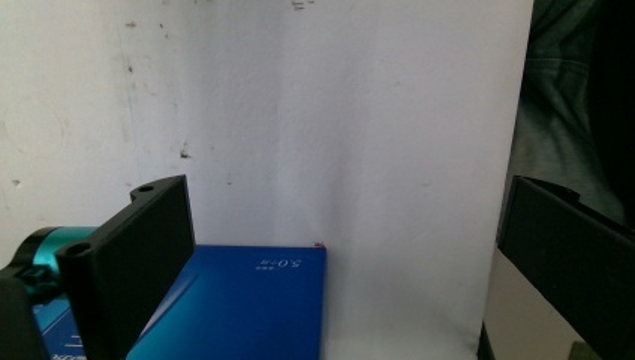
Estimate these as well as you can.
* **camera-to-point at (562, 44) distance:** 33cm
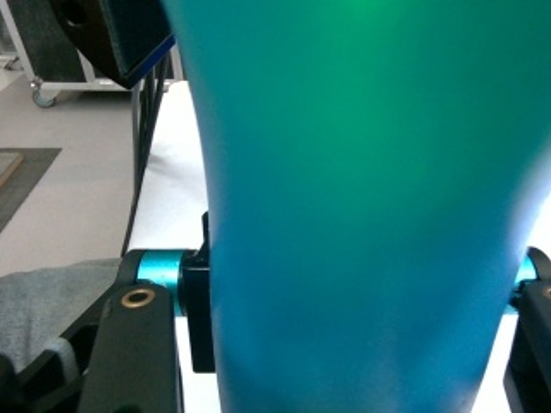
* **camera-to-point at (398, 379) distance:** 7cm
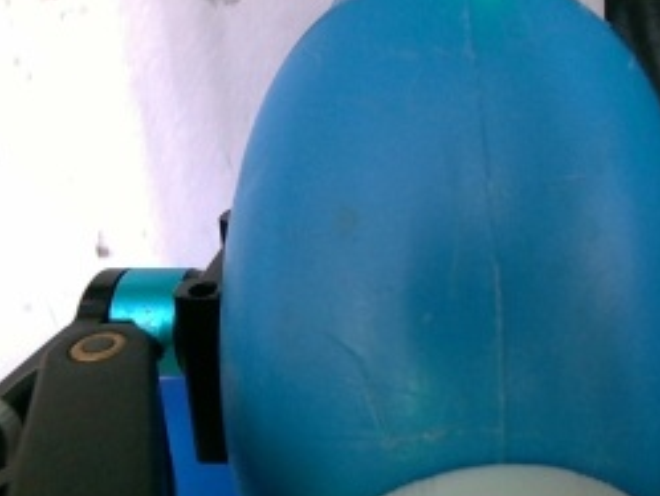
* **camera-to-point at (337, 62) distance:** 7cm
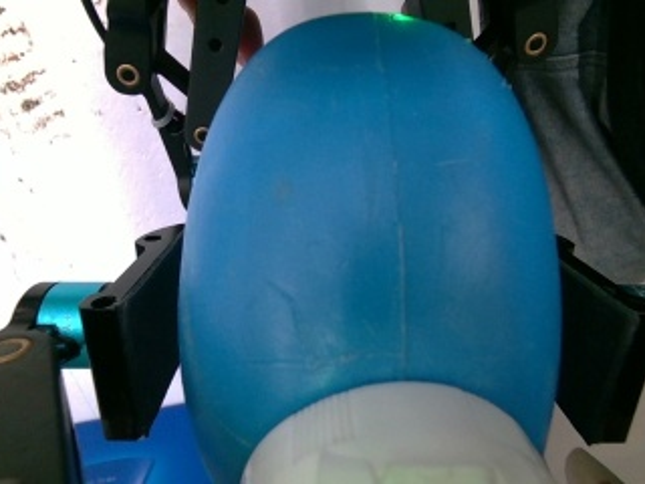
* **camera-to-point at (200, 67) distance:** 12cm
